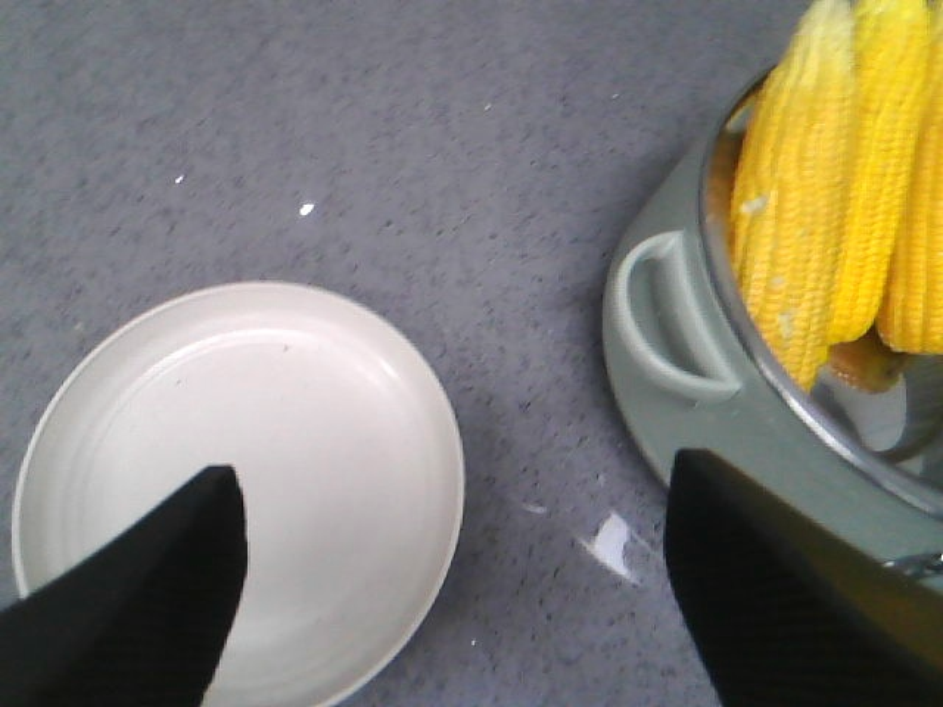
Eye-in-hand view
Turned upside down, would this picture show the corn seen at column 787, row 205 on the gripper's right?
no
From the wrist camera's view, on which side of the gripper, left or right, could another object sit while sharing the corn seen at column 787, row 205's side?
right
